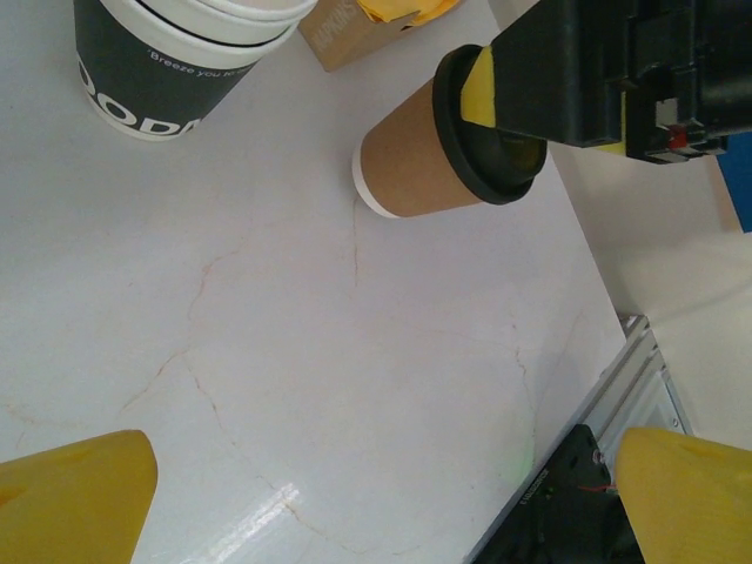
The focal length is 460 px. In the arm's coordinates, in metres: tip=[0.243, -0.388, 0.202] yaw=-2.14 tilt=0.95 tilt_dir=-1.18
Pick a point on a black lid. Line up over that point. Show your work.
Black lid: pixel (497, 163)
Where the gripper would land: (161, 431)
Gap right in the picture ~ 0.119 m
Gap up in the picture ~ 0.132 m
Picture right, in the arm's axes = (cos(yaw), sin(yaw)) = (cos(-2.14), sin(-2.14)) = (-0.539, -0.842)
Picture up, in the arm's axes = (-sin(yaw), cos(yaw)) = (0.842, -0.539)
Move = gap right * picture right + gap up * picture up = 0.119 * (-0.539, -0.842) + 0.132 * (0.842, -0.539) = (0.047, -0.171) m
Goal = tip + move = (0.243, -0.388) + (0.047, -0.171) = (0.290, -0.559) m
Length of the move = sqrt(0.047**2 + (-0.171)**2) = 0.177 m
Already lined up (within 0.02 m)? 0.177 >= 0.02, so no
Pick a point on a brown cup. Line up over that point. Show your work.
Brown cup: pixel (424, 161)
Where the gripper would land: (161, 431)
Gap right in the picture ~ 0.098 m
Gap up in the picture ~ 0.141 m
Picture right, in the arm's axes = (cos(yaw), sin(yaw)) = (cos(-2.14), sin(-2.14)) = (-0.539, -0.842)
Picture up, in the arm's axes = (-sin(yaw), cos(yaw)) = (0.842, -0.539)
Move = gap right * picture right + gap up * picture up = 0.098 * (-0.539, -0.842) + 0.141 * (0.842, -0.539) = (0.066, -0.159) m
Goal = tip + move = (0.243, -0.388) + (0.066, -0.159) = (0.309, -0.547) m
Length of the move = sqrt(0.066**2 + (-0.159)**2) = 0.172 m
Already lined up (within 0.02 m)? 0.172 >= 0.02, so no
